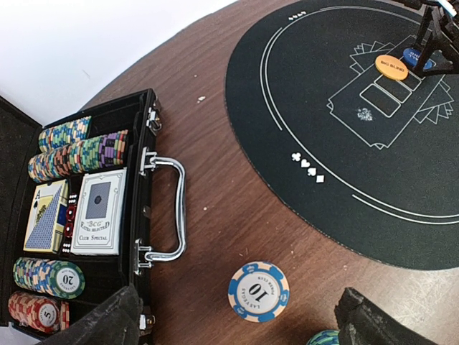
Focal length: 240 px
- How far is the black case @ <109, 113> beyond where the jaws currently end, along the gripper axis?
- About 22.5 centimetres.
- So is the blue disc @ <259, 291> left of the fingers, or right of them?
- Right.
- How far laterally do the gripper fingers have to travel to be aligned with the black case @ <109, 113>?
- Left: 16.9 centimetres.
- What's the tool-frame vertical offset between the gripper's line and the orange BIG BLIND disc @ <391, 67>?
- Up: 11.8 centimetres.
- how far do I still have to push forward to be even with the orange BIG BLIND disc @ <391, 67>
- About 23.4 centimetres.
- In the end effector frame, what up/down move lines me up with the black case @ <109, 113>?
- Up: 5.1 centimetres.
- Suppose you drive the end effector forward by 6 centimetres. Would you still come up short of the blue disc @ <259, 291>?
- No.
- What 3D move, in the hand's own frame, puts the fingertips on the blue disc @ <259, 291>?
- Right: 1.3 centimetres / down: 3.9 centimetres / forward: 3.9 centimetres.
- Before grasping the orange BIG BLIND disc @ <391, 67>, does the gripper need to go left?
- No.
